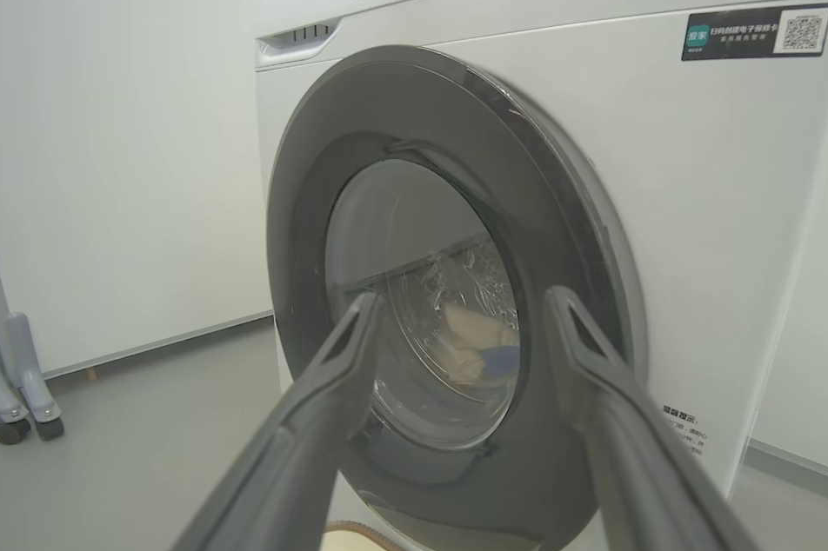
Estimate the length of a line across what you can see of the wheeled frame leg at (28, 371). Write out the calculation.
Physical span ≈ 28.0 cm
Edges: (8, 314), (52, 438)
Span in pixels = √((52 − 8)² + (438 − 314)²) = 132 px
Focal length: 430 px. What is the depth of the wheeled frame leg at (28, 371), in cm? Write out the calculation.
Distance from the camera = focal length × physical span ÷ span in pixels = 430 × 28.0 ÷ 132 = 91.2 cm
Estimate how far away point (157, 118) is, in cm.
105.2
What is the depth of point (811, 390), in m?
0.767
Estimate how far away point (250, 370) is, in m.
1.155
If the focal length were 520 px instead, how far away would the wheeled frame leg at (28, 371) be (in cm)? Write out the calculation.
Distance from the camera = focal length × physical span ÷ span in pixels = 520 × 28.0 ÷ 132 = 110.3 cm
